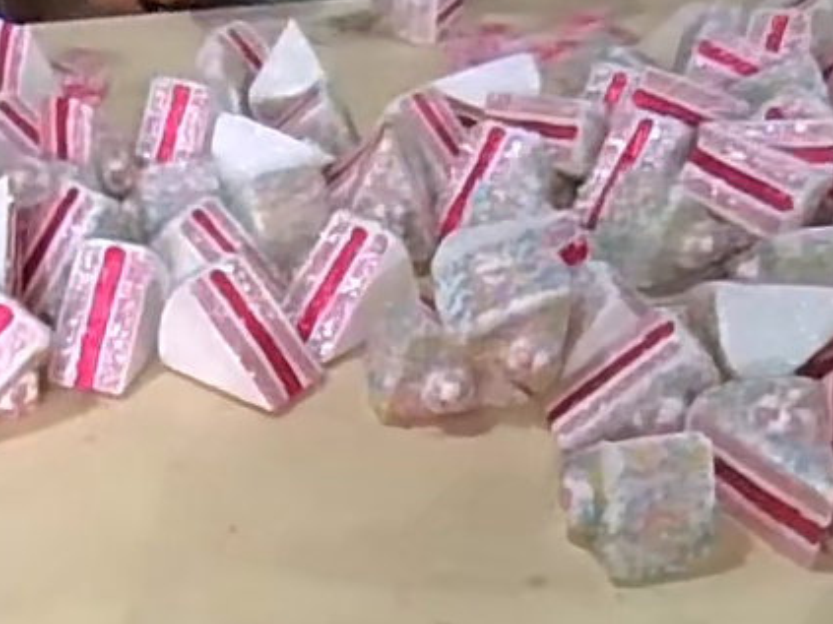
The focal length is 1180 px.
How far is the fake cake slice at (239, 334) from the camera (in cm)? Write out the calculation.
Endpoints: (183, 278), (282, 412)
Actual size ≈ 9.5 cm
Apparent size = √((282 − 183)² + (412 − 278)²) = 167 px
Distance from the camera = focal length × actual size ÷ apparent size = 1180 × 9.5 ÷ 167 = 67.1 cm
